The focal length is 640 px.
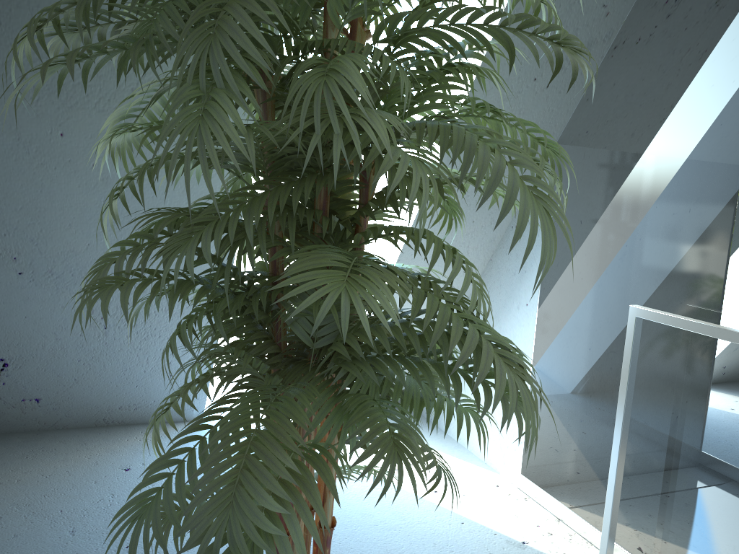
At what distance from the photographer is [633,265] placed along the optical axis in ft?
6.66

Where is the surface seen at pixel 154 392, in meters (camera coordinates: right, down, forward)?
(-0.95, 0.51, 2.83)

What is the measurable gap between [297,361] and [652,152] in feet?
4.49

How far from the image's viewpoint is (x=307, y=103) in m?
0.76

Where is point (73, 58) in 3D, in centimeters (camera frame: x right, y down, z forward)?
(-41, -31, 90)

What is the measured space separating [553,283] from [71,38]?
1.79 metres

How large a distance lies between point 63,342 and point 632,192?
212 centimetres

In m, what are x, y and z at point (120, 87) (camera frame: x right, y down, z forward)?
(-0.70, -0.53, 1.80)

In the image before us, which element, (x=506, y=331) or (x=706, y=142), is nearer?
(x=706, y=142)

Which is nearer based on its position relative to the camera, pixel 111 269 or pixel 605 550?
pixel 605 550

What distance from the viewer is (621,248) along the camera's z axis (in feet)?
6.83

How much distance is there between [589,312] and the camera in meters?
2.22

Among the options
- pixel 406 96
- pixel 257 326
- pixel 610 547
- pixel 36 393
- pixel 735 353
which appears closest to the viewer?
pixel 406 96

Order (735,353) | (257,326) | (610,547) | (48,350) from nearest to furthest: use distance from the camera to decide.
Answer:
1. (257,326)
2. (735,353)
3. (610,547)
4. (48,350)

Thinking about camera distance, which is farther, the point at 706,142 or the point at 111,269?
the point at 111,269

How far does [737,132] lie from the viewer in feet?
5.59

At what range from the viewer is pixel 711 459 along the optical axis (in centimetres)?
176

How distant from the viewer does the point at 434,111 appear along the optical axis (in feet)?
7.70

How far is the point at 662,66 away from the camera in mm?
1938

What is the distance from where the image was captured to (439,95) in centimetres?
115

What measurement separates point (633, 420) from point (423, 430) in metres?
1.28

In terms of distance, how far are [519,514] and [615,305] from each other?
0.86 metres

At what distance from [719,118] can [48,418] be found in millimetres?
2762
